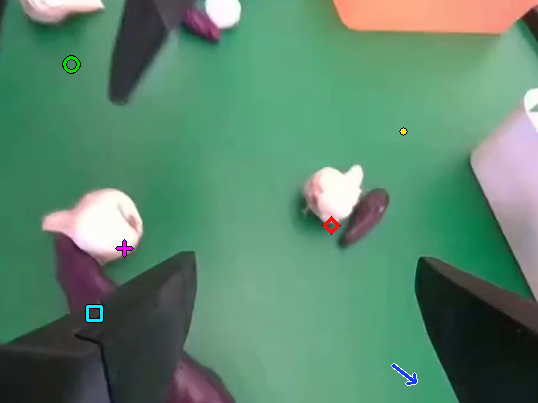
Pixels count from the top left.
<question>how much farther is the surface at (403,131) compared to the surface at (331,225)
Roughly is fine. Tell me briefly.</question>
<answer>Estimated 63 mm.</answer>
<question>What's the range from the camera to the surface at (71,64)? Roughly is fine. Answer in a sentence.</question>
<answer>The camera is 326 mm from the surface at (71,64).</answer>
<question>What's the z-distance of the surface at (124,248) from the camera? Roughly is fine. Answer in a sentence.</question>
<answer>It's roughly 242 mm from the lens.</answer>
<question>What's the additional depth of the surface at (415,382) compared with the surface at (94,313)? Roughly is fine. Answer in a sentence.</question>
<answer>Depth difference is 199 mm.</answer>
